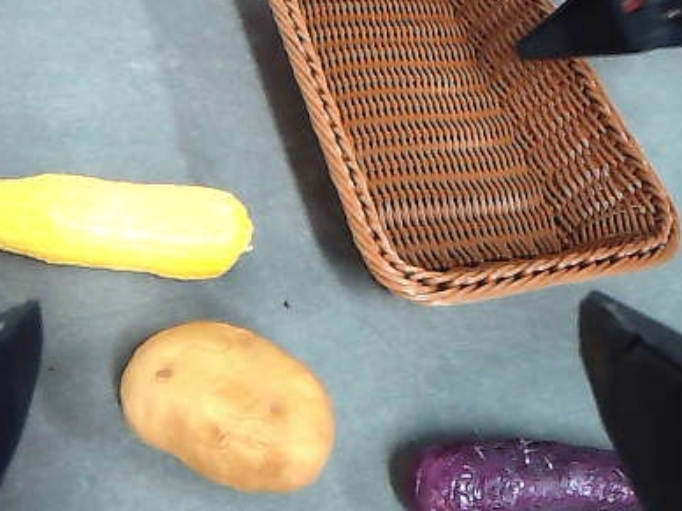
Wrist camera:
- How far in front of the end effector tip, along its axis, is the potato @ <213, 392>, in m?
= 0.154
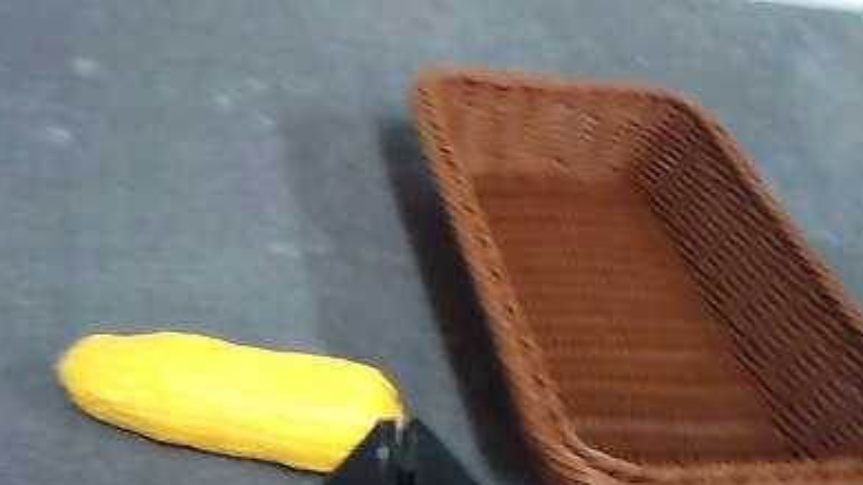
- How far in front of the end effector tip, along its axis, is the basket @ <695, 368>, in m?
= 0.352
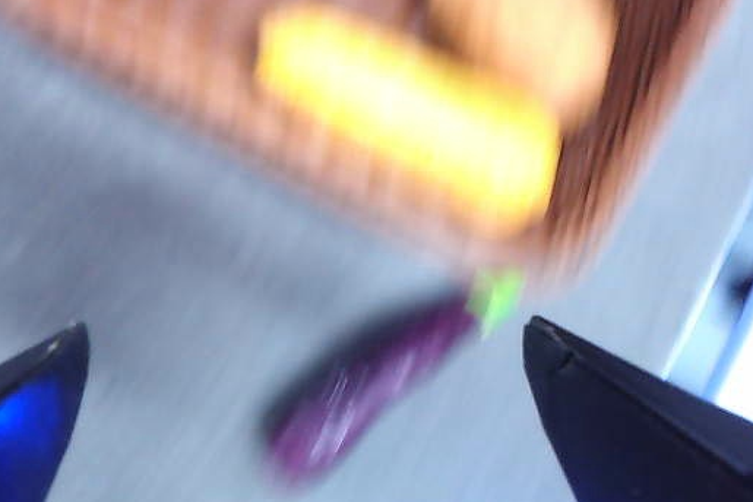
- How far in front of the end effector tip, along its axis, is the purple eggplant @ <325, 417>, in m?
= 0.161
